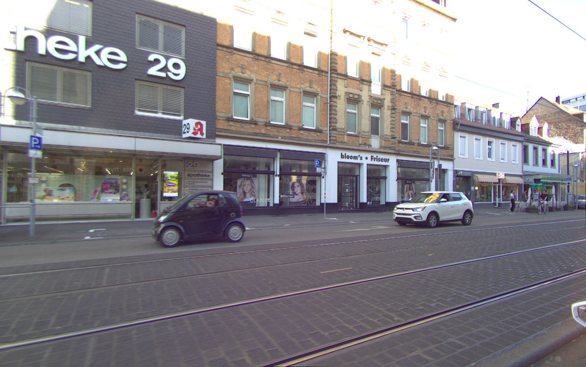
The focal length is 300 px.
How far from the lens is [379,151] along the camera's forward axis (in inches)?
868

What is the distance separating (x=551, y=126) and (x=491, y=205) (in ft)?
92.1

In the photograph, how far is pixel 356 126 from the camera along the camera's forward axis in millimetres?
21100

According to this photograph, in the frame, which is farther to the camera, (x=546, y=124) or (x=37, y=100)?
(x=546, y=124)

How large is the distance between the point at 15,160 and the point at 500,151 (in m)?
39.8

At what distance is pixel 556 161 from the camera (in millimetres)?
44009

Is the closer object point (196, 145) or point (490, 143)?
point (196, 145)

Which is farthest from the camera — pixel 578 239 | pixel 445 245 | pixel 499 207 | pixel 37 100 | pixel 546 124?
pixel 546 124

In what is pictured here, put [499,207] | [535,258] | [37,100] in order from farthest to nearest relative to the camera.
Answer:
[499,207] > [37,100] > [535,258]

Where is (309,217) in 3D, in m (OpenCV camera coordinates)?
(0.75, 1.64, 16.01)

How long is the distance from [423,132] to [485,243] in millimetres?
19231

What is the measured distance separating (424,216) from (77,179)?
15430mm

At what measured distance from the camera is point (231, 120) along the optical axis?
16.6m

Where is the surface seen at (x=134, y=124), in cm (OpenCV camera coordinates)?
(-759, -277, 1416)

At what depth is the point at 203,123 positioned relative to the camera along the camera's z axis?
574 inches

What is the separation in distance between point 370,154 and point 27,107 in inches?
741

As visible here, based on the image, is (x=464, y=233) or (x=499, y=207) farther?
(x=499, y=207)

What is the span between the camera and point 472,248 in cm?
731

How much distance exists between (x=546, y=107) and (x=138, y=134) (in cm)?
5622

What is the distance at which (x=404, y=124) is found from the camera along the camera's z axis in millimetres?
24157

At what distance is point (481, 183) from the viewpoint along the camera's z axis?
32.3 m

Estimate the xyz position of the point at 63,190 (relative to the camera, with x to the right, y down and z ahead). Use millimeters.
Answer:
(-10134, 209, 13115)

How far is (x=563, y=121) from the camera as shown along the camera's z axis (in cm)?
4371
